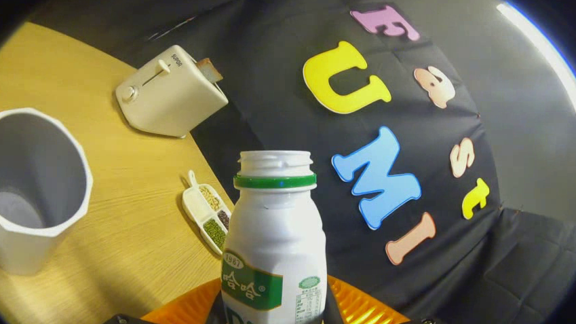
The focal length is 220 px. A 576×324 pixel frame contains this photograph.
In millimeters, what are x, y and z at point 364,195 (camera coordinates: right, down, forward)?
(277, 131, 760)

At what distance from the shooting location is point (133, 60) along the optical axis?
71.7cm

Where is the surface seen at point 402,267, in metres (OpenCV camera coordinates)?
(0.505, 0.499, 0.760)

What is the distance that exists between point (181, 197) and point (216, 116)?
459 mm

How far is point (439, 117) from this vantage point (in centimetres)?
76.9

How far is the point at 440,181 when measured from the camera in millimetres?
773

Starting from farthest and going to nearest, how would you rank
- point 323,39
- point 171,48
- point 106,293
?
point 323,39 → point 171,48 → point 106,293

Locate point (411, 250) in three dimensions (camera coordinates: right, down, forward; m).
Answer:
(0.531, 0.403, 0.764)

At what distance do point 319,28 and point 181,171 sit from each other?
0.801 metres

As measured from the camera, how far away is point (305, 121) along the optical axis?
0.756m

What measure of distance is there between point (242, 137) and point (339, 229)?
509 mm

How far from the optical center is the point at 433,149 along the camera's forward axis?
77.0 cm

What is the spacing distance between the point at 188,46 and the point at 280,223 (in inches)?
37.65

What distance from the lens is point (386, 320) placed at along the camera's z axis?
2.78 inches

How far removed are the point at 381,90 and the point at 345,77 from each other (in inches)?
5.83

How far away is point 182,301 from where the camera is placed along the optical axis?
0.284ft

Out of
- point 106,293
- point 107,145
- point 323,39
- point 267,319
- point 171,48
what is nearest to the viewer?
point 267,319

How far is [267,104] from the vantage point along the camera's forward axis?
2.473 ft

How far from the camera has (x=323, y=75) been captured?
0.753 metres

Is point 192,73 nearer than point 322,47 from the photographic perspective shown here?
Yes

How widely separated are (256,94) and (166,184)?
0.513 metres

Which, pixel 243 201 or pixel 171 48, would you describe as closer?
pixel 243 201

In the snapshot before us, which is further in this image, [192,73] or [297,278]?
[192,73]
